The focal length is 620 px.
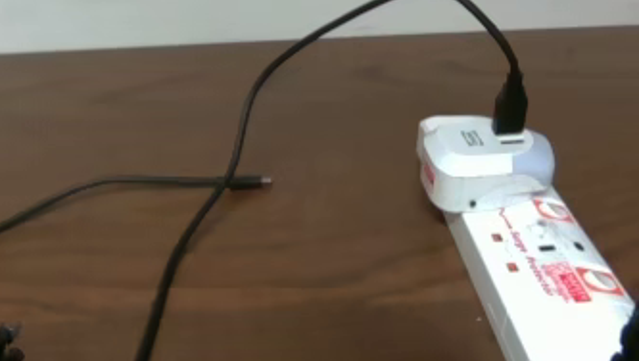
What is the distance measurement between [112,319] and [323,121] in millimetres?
224

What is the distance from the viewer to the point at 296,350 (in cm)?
30.4

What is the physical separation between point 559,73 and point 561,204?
0.742 ft

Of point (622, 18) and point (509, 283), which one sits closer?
point (509, 283)

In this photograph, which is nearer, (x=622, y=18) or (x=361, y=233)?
(x=361, y=233)

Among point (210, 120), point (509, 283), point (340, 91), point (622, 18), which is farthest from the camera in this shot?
point (622, 18)

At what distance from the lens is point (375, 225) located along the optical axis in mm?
378

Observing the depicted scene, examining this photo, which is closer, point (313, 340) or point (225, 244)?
point (313, 340)

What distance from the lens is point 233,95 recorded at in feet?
1.691

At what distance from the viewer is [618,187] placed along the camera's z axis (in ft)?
1.342

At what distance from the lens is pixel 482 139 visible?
1.165 ft

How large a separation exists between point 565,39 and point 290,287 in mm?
411

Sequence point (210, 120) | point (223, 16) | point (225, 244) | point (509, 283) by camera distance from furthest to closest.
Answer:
point (223, 16) → point (210, 120) → point (225, 244) → point (509, 283)

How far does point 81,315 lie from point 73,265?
0.131 ft

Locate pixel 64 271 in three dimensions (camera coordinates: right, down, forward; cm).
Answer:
(-14.4, 5.1, 35.0)

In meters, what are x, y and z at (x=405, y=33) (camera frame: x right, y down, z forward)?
(0.085, -0.146, 0.612)

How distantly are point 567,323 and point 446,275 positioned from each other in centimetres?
7.2

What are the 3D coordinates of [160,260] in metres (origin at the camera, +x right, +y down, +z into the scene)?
(-0.091, 0.045, 0.356)

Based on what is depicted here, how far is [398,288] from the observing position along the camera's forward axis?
1.096 feet

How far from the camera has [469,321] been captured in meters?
0.314

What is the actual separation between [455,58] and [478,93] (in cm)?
7.0

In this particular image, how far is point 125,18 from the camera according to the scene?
1.884 ft

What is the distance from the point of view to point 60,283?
0.343 m
